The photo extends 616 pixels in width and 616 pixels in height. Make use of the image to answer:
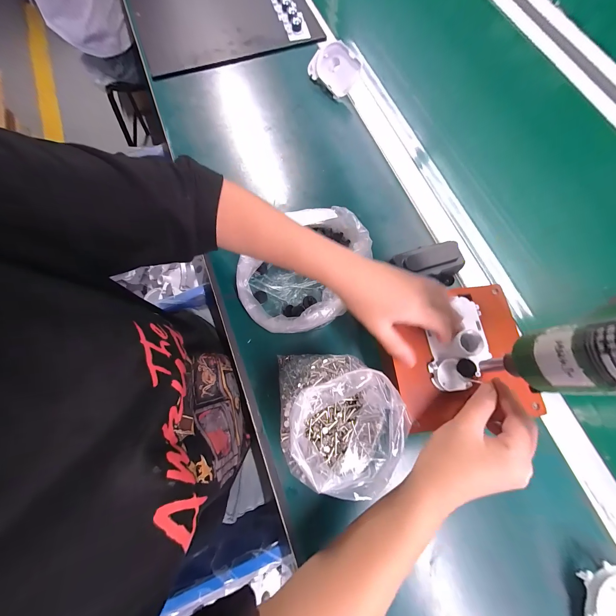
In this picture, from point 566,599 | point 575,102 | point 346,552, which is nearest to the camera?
point 346,552

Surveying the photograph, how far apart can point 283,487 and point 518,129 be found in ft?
5.995

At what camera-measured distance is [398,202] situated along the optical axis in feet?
1.386

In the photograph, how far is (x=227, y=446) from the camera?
0.296 metres

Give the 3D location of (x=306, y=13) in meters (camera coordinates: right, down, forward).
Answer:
(-0.004, -0.600, 0.529)

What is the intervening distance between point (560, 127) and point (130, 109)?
197.5 cm

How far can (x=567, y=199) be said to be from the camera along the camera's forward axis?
4.790ft

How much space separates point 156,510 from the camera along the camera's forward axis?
0.596ft

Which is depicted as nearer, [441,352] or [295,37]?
[441,352]

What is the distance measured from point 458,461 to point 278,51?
731 millimetres

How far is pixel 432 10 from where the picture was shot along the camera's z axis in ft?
2.946

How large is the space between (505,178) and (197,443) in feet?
6.287

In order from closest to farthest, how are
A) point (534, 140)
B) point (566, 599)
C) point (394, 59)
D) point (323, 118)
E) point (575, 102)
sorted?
point (566, 599), point (323, 118), point (394, 59), point (575, 102), point (534, 140)

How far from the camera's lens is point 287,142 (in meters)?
0.474

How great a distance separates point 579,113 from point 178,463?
76.08 inches

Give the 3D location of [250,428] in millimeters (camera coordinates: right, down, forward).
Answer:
(-95, 198, 429)

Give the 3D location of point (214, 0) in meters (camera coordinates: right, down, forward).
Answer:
(-0.256, -0.839, 0.709)

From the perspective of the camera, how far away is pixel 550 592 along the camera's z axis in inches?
11.32

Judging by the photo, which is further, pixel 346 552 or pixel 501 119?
pixel 501 119

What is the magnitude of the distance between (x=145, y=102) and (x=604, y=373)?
152.5 cm

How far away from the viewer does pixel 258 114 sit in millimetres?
490

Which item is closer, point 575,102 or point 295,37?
point 295,37

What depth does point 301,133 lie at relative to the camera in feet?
1.578
